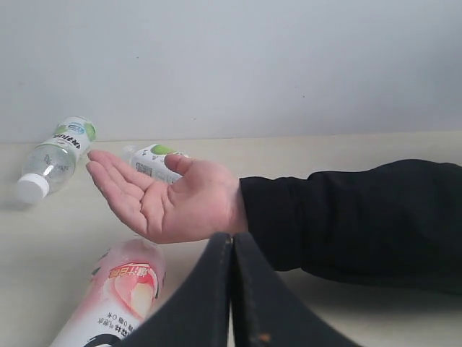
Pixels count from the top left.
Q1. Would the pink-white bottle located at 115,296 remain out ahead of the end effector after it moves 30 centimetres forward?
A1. no

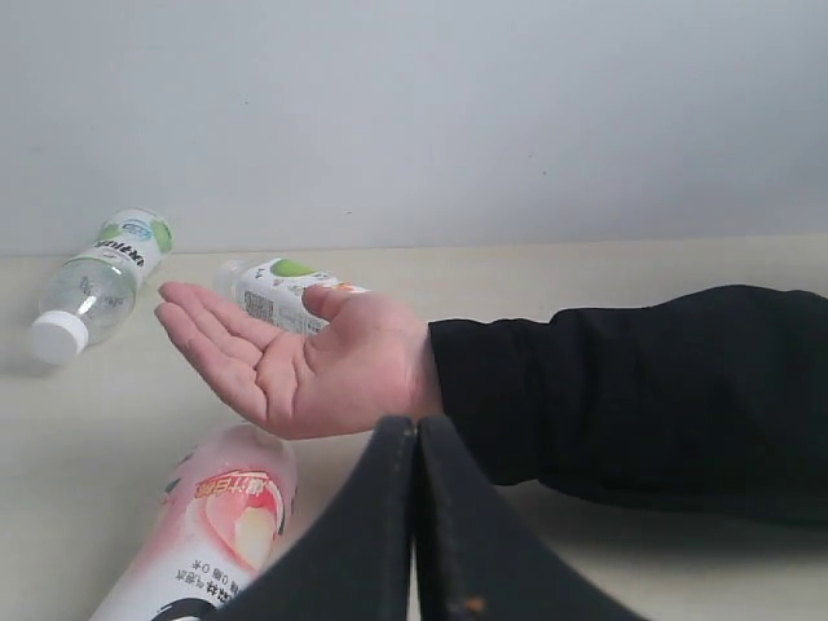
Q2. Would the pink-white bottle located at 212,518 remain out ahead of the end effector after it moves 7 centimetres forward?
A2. yes

